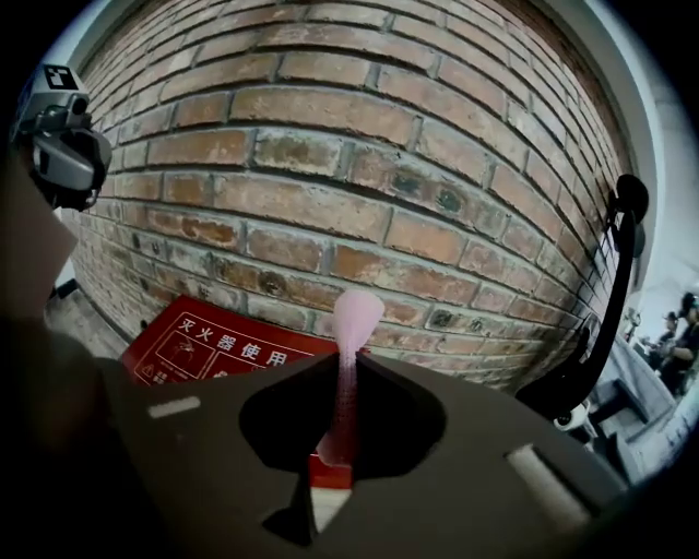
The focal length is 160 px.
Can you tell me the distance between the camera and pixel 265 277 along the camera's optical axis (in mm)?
231

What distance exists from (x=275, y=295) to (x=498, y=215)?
1.175 ft

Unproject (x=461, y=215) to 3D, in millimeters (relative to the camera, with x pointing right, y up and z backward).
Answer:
(149, 79, -189)

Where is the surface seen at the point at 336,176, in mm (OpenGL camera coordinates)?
(-15, 114, -174)

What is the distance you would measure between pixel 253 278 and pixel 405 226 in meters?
0.230

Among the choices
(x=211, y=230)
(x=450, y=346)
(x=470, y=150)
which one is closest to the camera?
(x=470, y=150)

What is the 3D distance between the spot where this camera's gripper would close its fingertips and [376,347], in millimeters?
210

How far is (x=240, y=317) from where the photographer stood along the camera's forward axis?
0.238m

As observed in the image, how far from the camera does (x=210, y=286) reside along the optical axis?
24.0 centimetres

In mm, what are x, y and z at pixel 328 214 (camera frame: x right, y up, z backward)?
(-27, 73, -194)

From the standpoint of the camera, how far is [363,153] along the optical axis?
16.3 cm

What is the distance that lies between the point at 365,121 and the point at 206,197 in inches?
9.08

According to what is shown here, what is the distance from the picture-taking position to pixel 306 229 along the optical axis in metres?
0.201

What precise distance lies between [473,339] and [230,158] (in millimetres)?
521

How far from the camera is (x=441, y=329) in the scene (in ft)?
0.896

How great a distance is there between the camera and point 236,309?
25.8 cm

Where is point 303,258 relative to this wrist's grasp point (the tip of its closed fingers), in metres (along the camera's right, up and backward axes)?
(-0.057, 0.075, -0.111)

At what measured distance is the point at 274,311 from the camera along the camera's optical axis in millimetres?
258

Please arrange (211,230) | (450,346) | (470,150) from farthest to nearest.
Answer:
(450,346), (211,230), (470,150)

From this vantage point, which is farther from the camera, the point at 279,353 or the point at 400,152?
the point at 279,353

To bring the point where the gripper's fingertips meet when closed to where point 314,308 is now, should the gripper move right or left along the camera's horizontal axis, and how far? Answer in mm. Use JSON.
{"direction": "left", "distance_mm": 50}

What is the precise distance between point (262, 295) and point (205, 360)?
12.6 cm

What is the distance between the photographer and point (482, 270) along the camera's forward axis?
0.222m

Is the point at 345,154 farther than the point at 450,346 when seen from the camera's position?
No

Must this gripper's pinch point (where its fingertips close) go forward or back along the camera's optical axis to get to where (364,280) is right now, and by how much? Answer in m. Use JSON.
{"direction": "forward", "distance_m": 0.125}

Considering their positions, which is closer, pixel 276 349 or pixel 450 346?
pixel 276 349

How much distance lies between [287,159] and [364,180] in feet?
0.309
